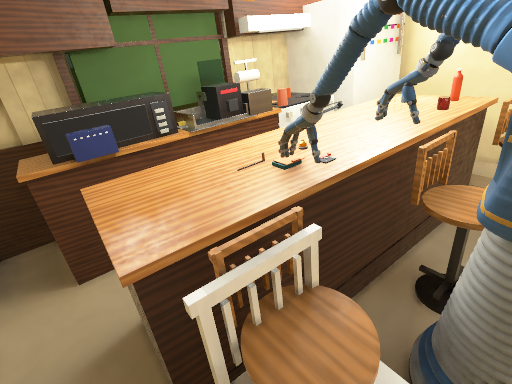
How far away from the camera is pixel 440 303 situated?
1.712 m

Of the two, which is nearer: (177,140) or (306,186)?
(306,186)

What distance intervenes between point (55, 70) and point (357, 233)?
2886 millimetres

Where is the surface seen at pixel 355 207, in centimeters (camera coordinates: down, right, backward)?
(8.6, 55.4, -157.6)

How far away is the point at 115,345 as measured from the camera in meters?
1.743

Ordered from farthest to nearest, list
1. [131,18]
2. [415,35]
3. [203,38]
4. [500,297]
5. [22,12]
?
[415,35]
[203,38]
[131,18]
[22,12]
[500,297]

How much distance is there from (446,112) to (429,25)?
1655 mm

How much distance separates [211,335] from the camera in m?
0.834

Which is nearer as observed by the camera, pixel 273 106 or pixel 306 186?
pixel 306 186

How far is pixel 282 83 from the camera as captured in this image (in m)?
4.086

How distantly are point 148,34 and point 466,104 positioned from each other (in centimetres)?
288.2

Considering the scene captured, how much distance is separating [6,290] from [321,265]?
256.0 cm

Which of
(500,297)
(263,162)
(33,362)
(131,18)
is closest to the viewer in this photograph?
(500,297)

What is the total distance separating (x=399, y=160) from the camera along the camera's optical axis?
1717 millimetres

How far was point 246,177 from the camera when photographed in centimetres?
138.8

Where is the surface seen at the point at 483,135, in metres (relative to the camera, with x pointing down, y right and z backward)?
(-0.681, 2.742, -3.414)

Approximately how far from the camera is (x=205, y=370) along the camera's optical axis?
1.236m

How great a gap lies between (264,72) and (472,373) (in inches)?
145.29

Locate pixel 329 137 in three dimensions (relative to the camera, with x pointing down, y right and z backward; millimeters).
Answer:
(-352, 474, -1828)

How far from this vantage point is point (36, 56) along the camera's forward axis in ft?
8.019

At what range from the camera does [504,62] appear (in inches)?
23.55

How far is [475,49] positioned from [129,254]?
4101 mm

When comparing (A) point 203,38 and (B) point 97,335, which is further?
(A) point 203,38
